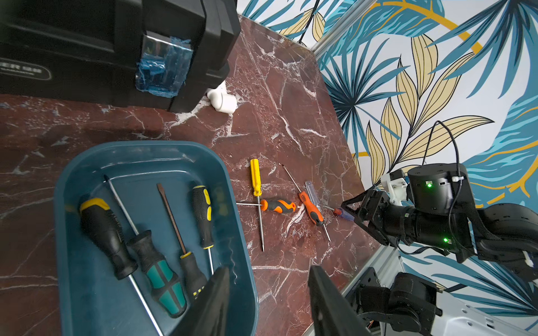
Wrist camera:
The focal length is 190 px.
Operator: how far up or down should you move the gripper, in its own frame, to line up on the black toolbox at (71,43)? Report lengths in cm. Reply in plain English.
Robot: For the arm to point straight at the black toolbox at (71,43), its up/down shift in gripper coordinates is 10.4 centimetres up.
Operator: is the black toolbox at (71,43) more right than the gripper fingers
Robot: Nope.
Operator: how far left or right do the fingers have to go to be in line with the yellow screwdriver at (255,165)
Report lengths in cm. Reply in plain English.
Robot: The lateral move that lines the hand up with the yellow screwdriver at (255,165) is 2.6 centimetres to the left.
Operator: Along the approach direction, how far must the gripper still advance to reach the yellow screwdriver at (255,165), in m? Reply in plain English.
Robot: For the fingertips to be even with the yellow screwdriver at (255,165), the arm must advance 0.265 metres.
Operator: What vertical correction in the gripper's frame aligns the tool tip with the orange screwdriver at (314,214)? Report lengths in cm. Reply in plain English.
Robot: The gripper's vertical error to the orange screwdriver at (314,214), expressed in its own frame, is 19.1 centimetres down.
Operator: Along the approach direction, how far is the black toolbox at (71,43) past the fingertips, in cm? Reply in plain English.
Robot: Counting only the direction the gripper points, the black toolbox at (71,43) is ahead of the jaw tips by 12.3 centimetres.
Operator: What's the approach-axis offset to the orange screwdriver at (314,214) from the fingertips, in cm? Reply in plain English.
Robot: Along where the gripper points, the separation between its tips and the orange screwdriver at (314,214) is 27.1 centimetres.
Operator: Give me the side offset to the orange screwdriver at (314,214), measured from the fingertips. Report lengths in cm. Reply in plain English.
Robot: Centering the tool tip on the orange screwdriver at (314,214) calls for a sideways translation of 10.4 centimetres to the right.
